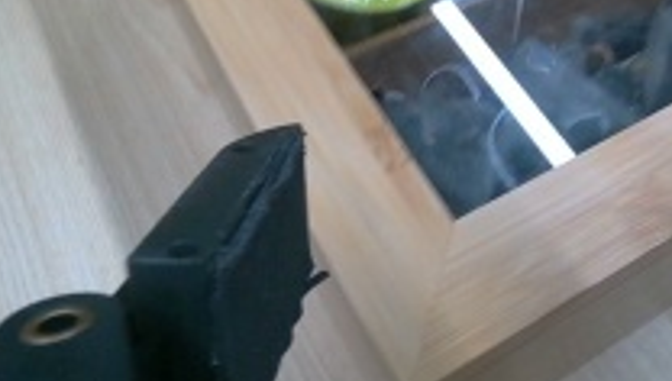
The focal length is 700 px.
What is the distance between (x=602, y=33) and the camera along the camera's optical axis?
192 millimetres

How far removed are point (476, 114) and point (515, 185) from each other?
0.084ft

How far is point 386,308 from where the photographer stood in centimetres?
13.6

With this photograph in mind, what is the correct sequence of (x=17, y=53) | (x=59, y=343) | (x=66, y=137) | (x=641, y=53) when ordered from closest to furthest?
(x=59, y=343), (x=641, y=53), (x=66, y=137), (x=17, y=53)

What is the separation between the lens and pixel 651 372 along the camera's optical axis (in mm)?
196

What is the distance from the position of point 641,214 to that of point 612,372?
3.06 inches

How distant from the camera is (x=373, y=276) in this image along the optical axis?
140 mm

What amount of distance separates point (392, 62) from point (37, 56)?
0.530 ft

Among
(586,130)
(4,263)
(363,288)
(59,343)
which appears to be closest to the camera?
(59,343)

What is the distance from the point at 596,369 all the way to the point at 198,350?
0.158 m

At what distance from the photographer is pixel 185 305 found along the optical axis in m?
0.070

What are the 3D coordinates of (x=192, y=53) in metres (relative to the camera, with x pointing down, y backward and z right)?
(-0.052, -0.271, -0.052)

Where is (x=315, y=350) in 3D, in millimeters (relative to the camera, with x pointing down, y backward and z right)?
(45, -211, -5)

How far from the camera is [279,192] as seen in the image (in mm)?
85

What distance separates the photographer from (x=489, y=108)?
17.2 centimetres

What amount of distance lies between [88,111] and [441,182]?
150 millimetres

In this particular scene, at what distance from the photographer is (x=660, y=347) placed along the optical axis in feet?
0.651

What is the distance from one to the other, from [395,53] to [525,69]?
0.033 meters

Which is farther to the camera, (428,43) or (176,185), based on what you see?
(176,185)

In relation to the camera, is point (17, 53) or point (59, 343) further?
point (17, 53)

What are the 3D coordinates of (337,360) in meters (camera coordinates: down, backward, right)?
(0.048, -0.209, 0.001)

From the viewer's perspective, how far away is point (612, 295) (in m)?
0.148

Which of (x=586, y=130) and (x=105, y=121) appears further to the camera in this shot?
(x=105, y=121)
